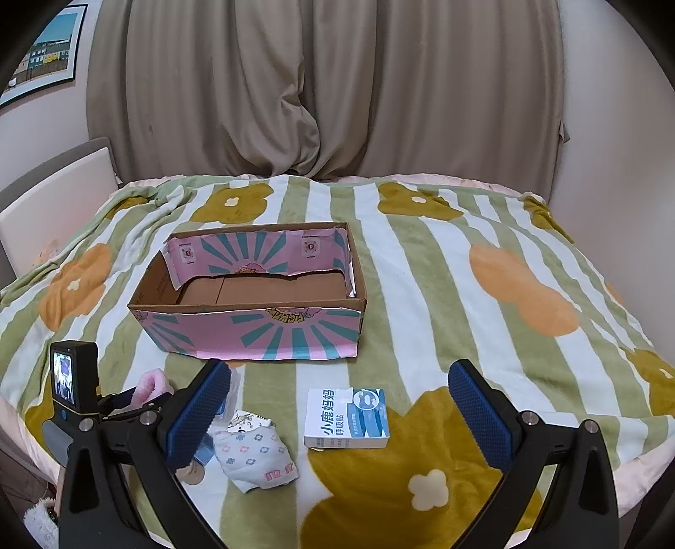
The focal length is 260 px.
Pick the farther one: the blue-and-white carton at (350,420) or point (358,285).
point (358,285)
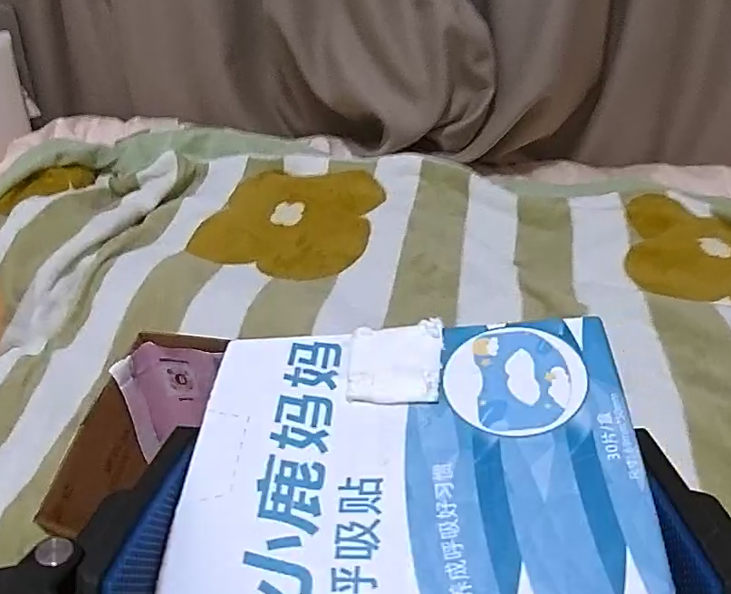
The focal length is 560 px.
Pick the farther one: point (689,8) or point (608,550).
point (689,8)
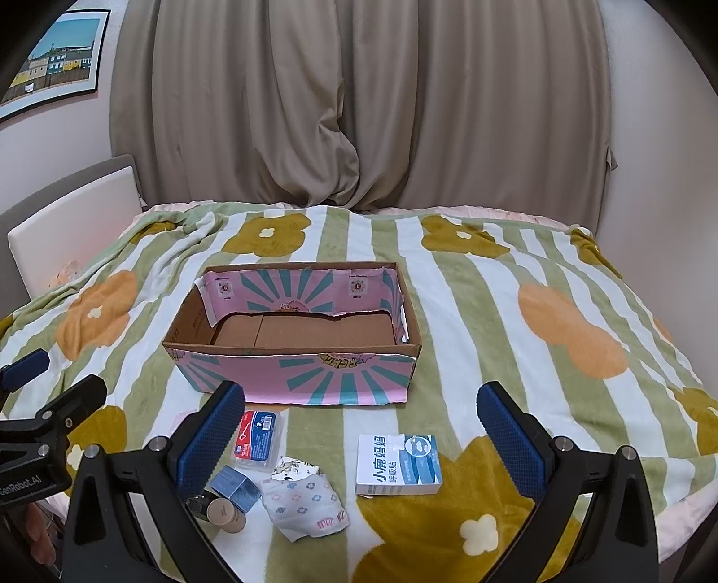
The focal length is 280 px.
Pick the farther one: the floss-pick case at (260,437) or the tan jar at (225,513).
floss-pick case
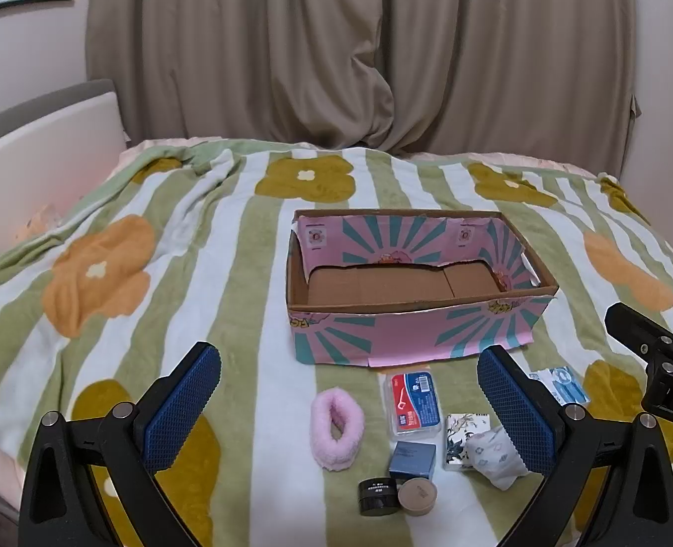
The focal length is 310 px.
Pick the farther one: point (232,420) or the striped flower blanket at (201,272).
striped flower blanket at (201,272)
